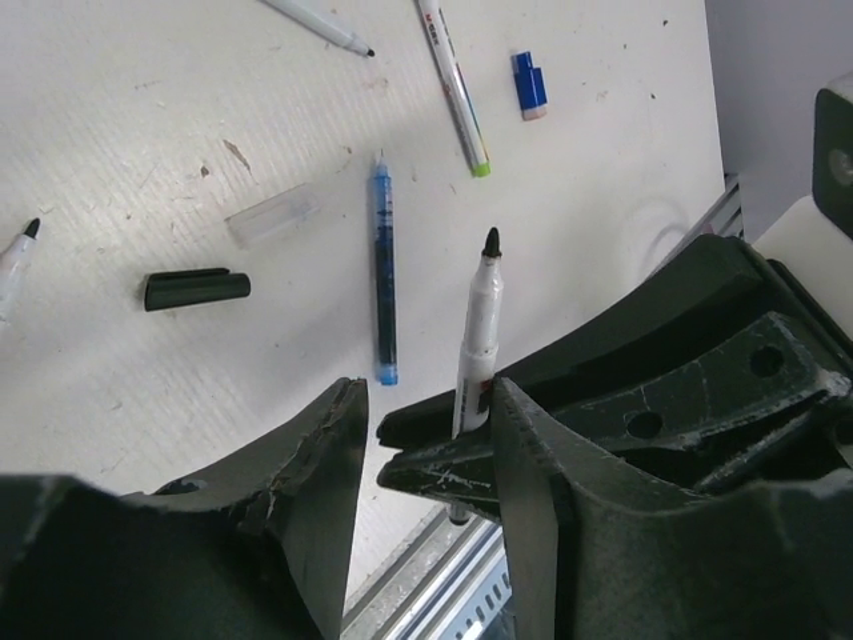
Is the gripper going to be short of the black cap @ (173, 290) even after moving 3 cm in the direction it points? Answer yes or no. yes
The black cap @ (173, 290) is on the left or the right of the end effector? left
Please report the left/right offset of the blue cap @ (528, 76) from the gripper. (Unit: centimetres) 6.0 to the right
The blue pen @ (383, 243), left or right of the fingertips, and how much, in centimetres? 2.4 to the left
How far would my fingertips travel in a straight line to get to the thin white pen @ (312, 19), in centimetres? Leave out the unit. 18.2
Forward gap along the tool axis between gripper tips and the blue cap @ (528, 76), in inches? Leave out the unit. 9.6
